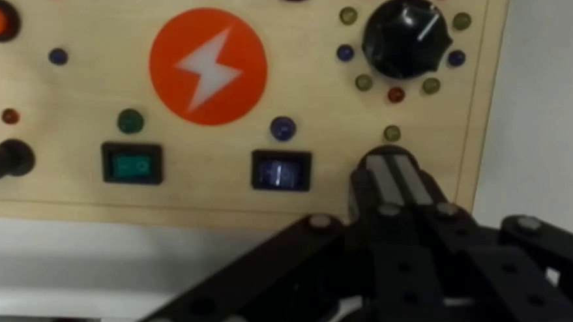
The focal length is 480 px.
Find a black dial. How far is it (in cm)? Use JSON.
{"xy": [405, 38], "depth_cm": 14.2}
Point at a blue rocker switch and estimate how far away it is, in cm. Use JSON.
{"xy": [281, 171], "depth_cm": 16.7}
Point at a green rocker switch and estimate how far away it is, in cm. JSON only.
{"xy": [132, 165], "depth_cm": 16.8}
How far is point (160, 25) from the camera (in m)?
0.16
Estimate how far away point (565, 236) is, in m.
0.12
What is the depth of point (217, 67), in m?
0.16
